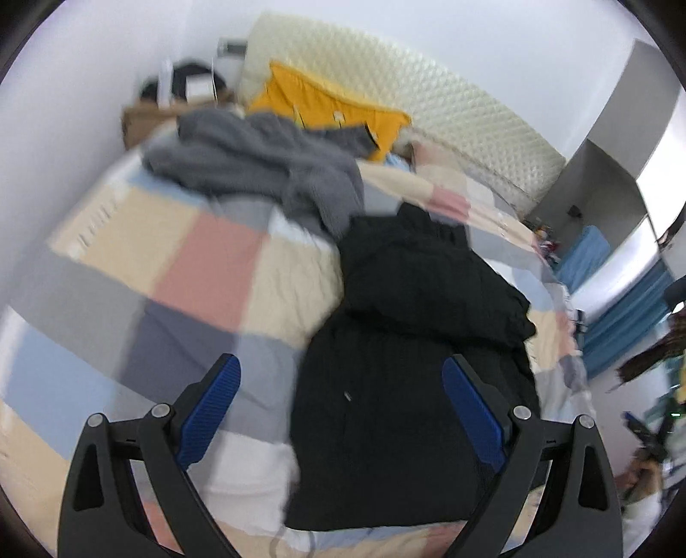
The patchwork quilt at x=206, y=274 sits 0.425 m from the camera.
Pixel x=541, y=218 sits 1.306 m from the camera.
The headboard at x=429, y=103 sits 0.947 m from the camera.
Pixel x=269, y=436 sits 0.302 m from the camera.
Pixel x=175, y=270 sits 0.405 m from the camera.
